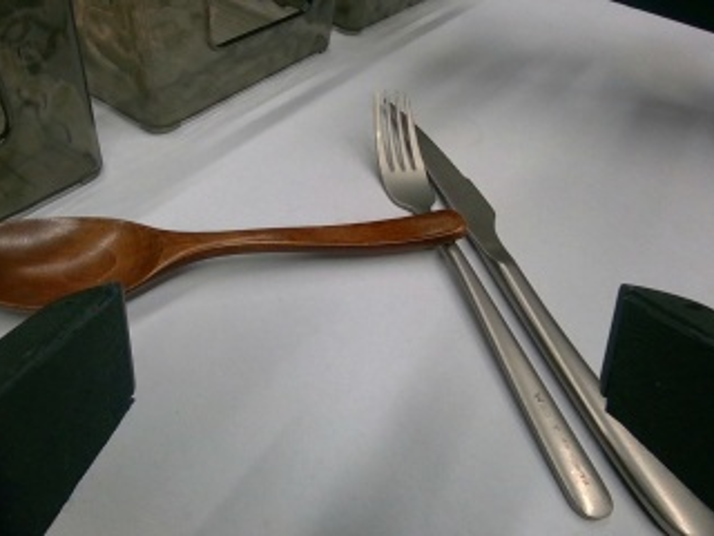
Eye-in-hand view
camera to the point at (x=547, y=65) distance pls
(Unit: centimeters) Roughly 36.1 centimeters.
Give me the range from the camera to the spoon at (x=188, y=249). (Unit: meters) It's roughly 0.168 meters from the lens.
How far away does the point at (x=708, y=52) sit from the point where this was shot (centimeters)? That's 43.1 centimeters.
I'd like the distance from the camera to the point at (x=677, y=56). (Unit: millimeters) The camera is 414 millimeters from the point at (x=677, y=56).
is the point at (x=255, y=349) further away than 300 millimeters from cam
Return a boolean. False
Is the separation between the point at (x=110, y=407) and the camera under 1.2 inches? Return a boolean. False
